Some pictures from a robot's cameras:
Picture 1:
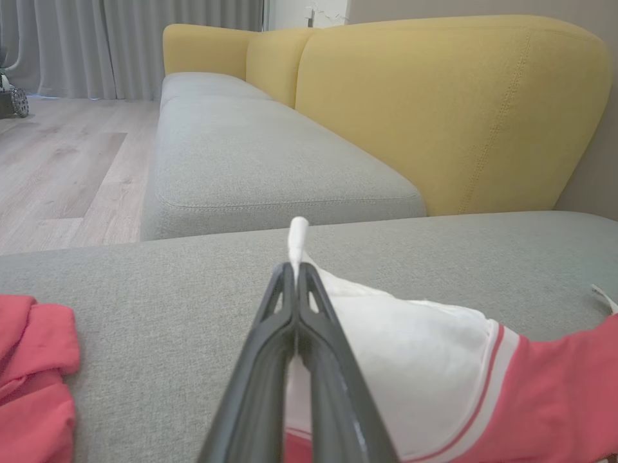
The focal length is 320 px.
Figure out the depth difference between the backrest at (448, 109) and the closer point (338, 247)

The backrest at (448, 109) sits 12.4 in further back.

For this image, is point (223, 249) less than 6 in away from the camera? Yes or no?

No

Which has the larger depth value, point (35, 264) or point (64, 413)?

Point (35, 264) is more distant.

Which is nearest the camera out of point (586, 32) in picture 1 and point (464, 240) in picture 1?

point (464, 240) in picture 1

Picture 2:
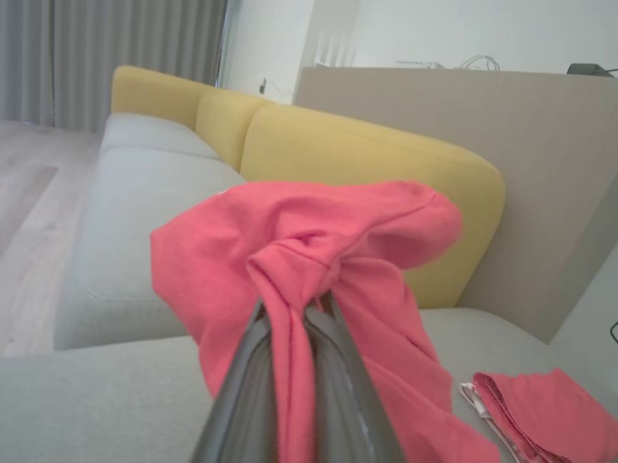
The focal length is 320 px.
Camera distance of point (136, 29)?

111.8 in from the camera.

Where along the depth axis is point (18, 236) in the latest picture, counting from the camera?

Its depth is about 42.8 in.

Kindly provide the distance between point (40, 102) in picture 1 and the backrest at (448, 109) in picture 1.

They're about 133.4 in apart.

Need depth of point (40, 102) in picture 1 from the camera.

Close to 102.7 in.

